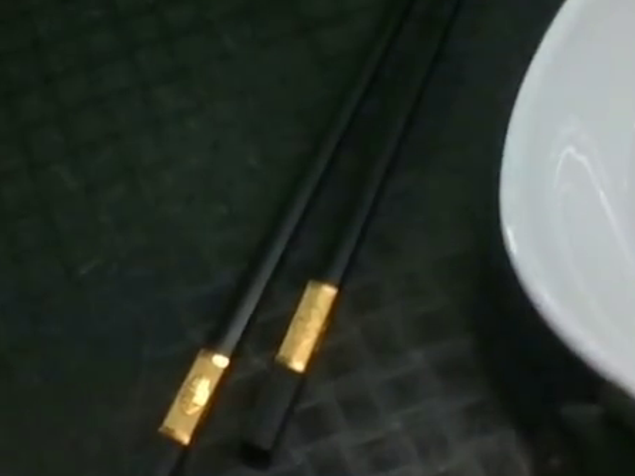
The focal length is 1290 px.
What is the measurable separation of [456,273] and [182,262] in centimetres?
6.1

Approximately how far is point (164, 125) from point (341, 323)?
6.5cm

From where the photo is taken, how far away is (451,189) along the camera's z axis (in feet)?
0.978

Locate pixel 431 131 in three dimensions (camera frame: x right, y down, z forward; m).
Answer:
(0.026, -0.025, 0.304)

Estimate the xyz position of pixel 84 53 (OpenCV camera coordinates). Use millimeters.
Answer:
(-58, -46, 315)

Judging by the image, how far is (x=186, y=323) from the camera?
0.285m

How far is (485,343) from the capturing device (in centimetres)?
28.3

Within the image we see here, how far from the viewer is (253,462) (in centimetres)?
27.2

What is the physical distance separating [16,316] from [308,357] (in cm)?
6.7

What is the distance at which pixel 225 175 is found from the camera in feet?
0.985

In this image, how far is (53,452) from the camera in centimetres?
27.3

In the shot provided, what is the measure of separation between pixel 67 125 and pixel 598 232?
0.124m

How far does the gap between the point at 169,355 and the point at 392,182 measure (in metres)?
0.065

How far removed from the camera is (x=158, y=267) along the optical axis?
29.1 centimetres

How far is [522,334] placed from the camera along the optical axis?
0.283 m

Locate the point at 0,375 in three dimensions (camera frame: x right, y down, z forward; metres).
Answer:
(-0.070, 0.031, 0.280)

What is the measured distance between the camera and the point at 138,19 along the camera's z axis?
0.319 m

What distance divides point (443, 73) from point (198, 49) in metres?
0.060
